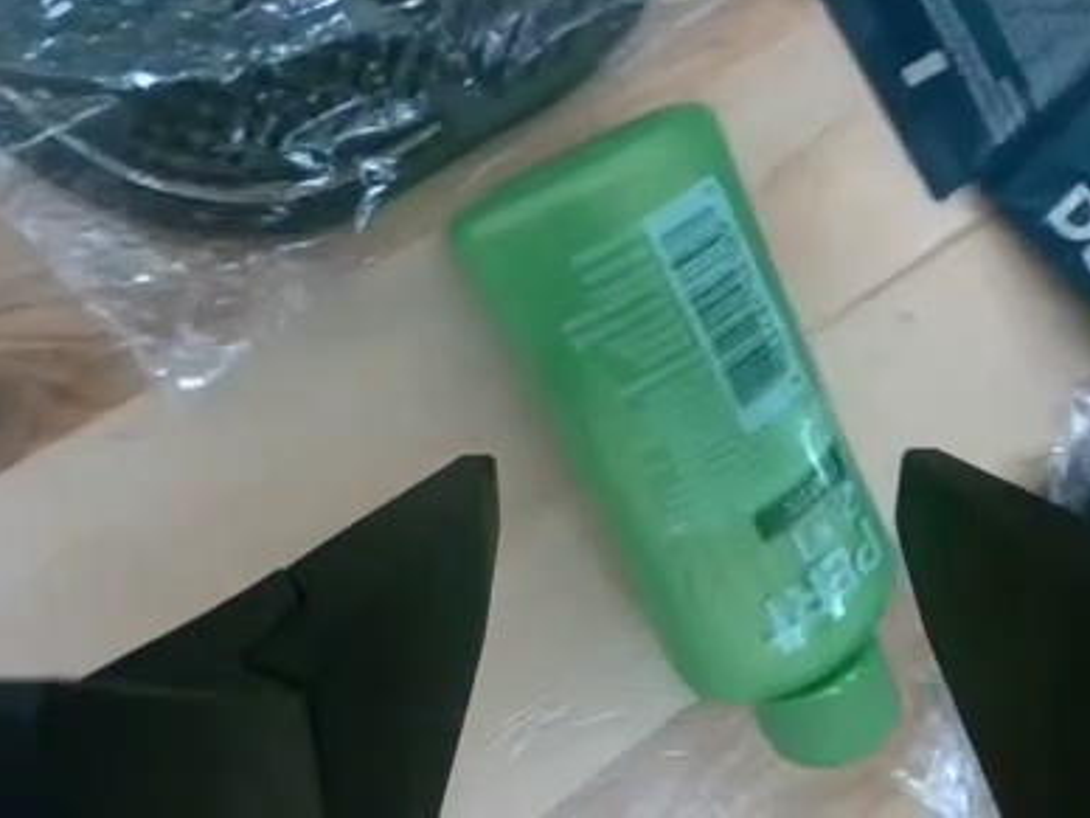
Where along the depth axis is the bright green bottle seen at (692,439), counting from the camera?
About 0.11 meters.
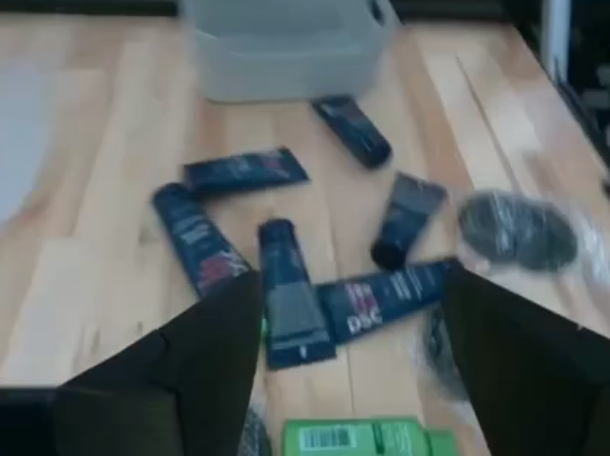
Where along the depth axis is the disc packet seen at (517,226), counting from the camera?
About 0.38 meters.
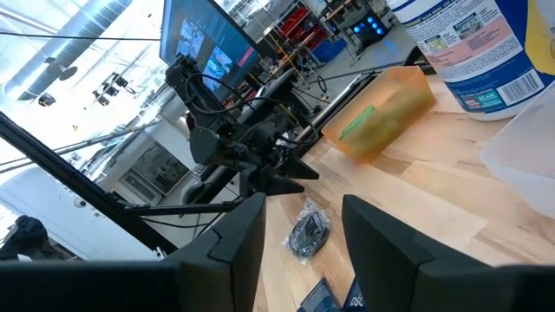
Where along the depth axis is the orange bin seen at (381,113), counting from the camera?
About 0.46 meters.
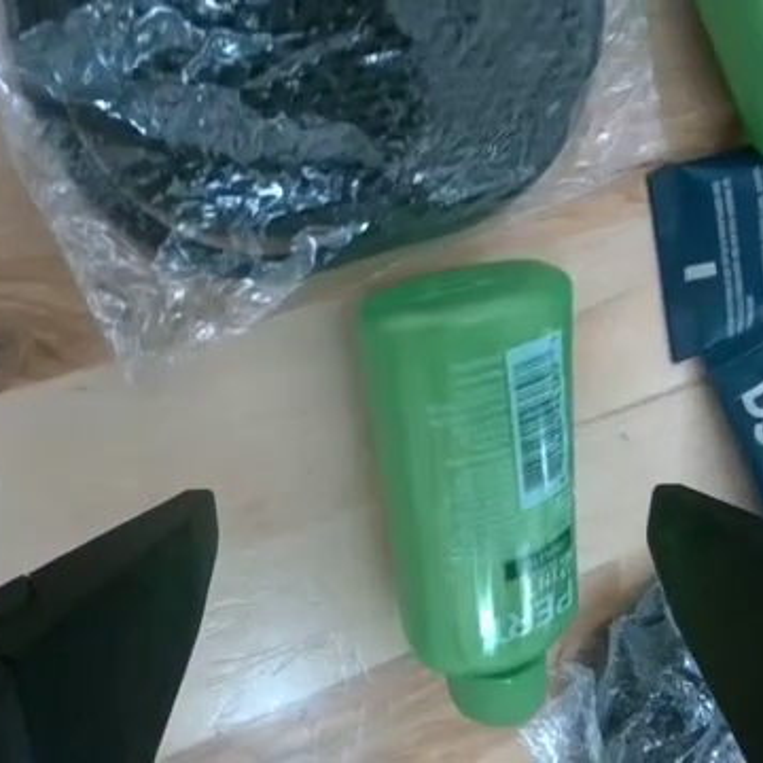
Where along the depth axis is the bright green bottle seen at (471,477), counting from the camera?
About 0.12 meters.
